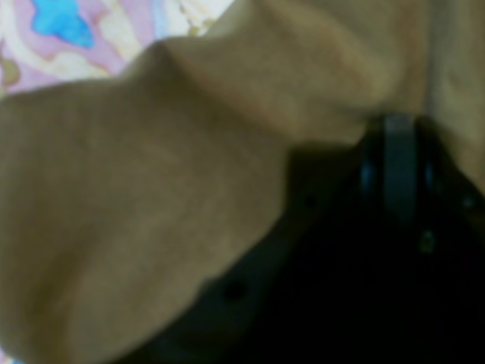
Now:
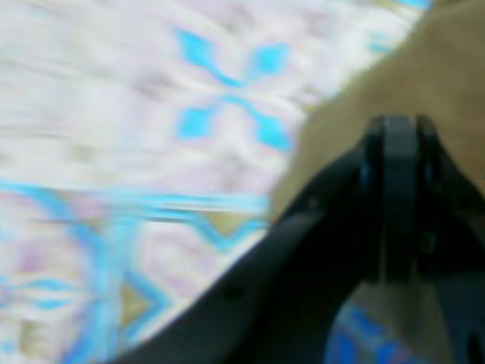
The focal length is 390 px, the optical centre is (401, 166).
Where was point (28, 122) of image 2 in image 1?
out of view
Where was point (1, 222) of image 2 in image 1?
out of view
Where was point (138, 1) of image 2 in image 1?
out of view
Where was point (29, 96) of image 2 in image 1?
out of view
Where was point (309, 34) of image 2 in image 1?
out of view
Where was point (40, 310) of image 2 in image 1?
out of view
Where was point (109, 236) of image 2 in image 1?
out of view
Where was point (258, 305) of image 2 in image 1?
on the gripper
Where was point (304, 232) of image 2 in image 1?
on the gripper
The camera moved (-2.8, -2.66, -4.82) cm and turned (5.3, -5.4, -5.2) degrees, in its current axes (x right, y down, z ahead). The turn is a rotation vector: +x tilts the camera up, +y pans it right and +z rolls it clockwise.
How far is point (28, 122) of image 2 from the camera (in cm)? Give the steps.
In image 1: out of view, so can't triangulate
Depth by eye ≈ 15.9 cm
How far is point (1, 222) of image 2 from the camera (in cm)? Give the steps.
In image 1: out of view, so can't triangulate
Depth by eye ≈ 15.4 cm
